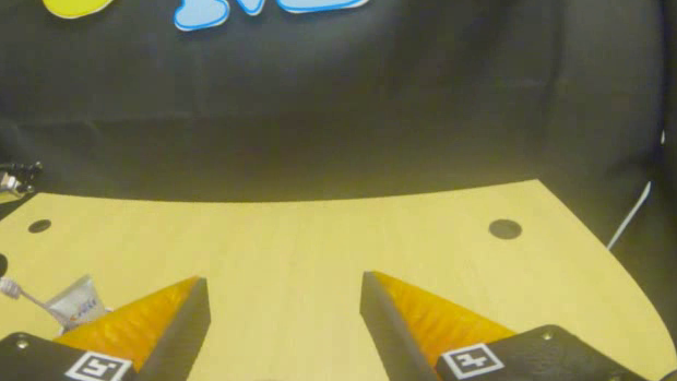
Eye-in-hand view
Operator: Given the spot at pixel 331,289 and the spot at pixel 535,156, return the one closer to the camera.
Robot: The spot at pixel 331,289
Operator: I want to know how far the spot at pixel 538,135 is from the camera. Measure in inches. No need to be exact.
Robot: 22 inches
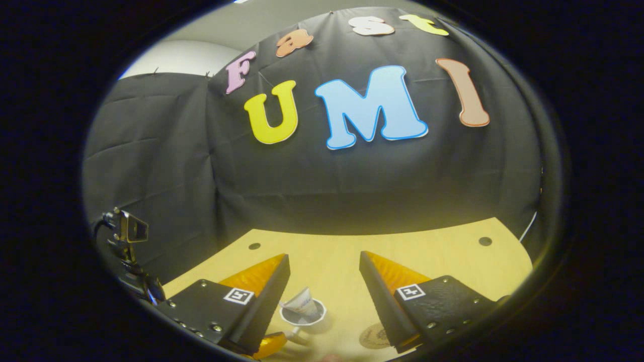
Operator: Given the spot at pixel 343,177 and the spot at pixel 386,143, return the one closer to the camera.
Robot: The spot at pixel 386,143
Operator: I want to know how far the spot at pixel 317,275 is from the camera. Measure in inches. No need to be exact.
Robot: 15 inches
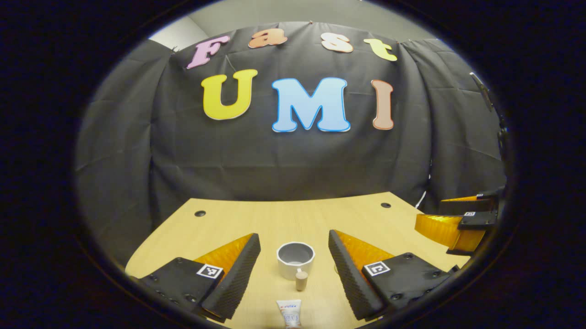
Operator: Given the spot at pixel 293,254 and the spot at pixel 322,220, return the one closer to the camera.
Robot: The spot at pixel 293,254
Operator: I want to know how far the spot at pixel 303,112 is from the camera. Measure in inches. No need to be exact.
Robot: 24 inches
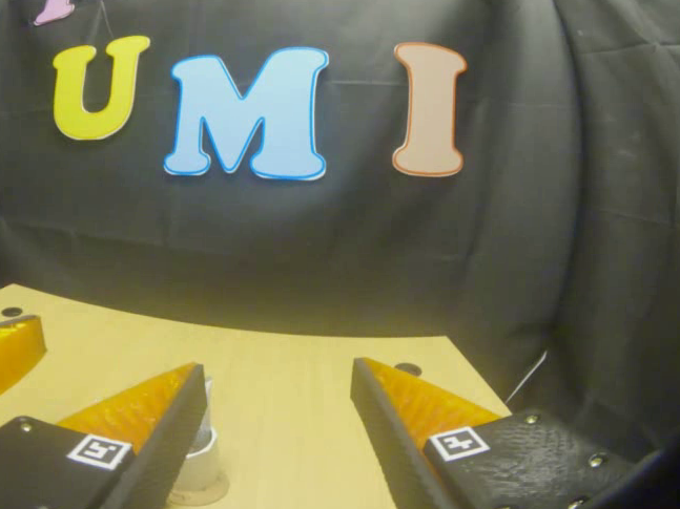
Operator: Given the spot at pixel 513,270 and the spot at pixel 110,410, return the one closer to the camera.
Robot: The spot at pixel 110,410
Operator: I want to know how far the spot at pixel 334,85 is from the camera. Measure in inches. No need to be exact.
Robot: 23 inches
